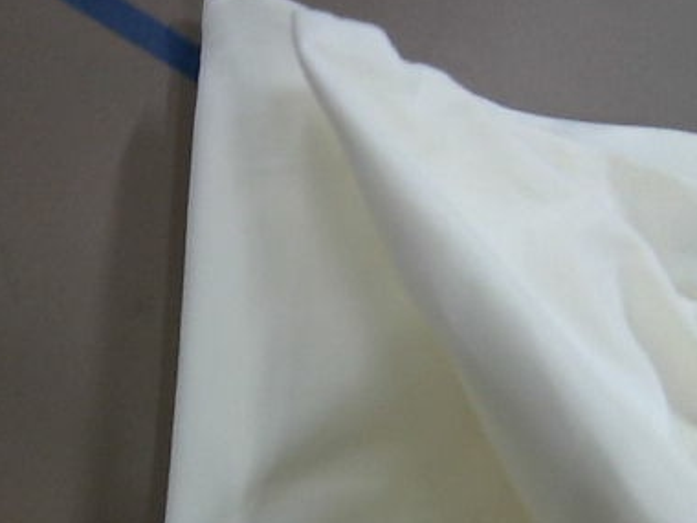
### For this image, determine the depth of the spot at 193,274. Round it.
21 centimetres

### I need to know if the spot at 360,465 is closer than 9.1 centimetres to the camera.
no

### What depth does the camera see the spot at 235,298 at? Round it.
22 centimetres

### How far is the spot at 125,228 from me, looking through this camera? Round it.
21 centimetres

